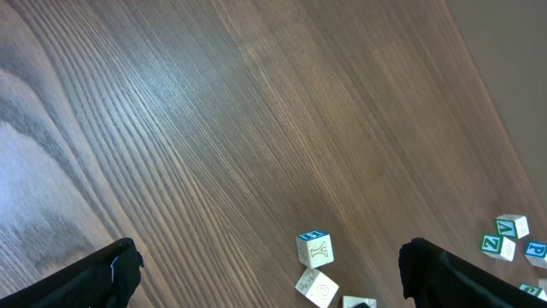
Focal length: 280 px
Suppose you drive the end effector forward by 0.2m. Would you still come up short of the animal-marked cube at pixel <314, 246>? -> No.
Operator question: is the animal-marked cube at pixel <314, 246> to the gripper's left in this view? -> No.
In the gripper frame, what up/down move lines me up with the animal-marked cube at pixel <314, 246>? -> Down by 0.148m.
